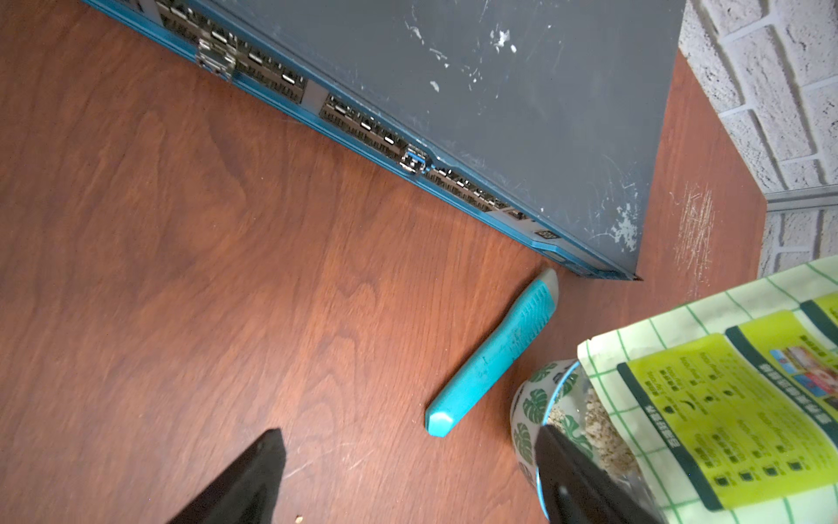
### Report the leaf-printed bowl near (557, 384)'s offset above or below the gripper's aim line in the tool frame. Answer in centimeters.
6.7 cm down

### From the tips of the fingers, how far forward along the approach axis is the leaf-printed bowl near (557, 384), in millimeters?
83 mm

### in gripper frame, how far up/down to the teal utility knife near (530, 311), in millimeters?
45 mm down

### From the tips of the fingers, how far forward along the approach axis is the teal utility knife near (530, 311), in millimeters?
132 mm

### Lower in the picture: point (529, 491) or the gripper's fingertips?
point (529, 491)

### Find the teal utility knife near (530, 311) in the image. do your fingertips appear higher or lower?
lower

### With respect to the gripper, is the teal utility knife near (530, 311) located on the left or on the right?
right

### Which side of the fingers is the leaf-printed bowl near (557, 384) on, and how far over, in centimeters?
9.8 cm to the right

